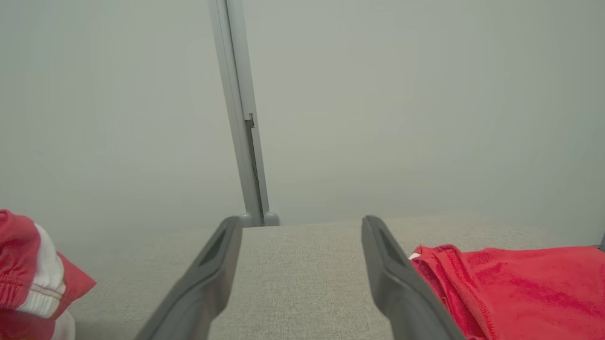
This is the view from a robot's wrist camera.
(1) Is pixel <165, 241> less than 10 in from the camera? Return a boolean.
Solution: False
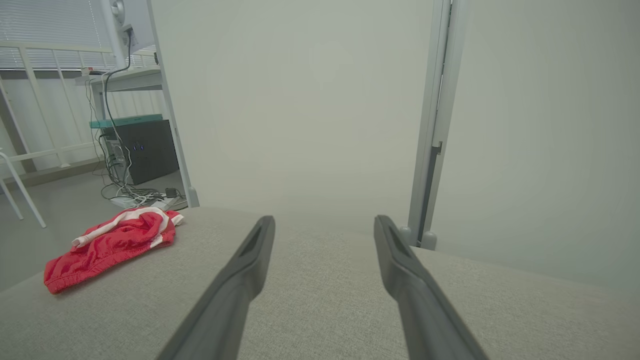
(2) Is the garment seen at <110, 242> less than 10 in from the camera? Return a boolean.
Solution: False
